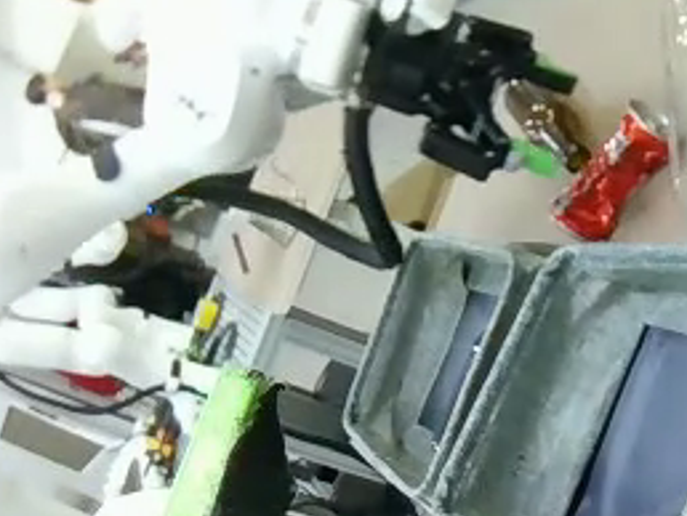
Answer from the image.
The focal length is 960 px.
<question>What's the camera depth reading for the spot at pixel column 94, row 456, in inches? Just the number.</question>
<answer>132.9</answer>
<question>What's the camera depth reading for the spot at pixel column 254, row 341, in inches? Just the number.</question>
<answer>100.8</answer>
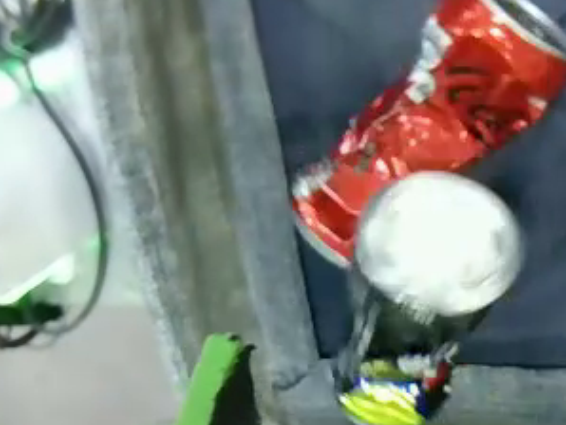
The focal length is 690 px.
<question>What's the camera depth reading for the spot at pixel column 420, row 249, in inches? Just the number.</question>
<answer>8.9</answer>
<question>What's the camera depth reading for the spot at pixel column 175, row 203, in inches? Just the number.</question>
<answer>11.3</answer>
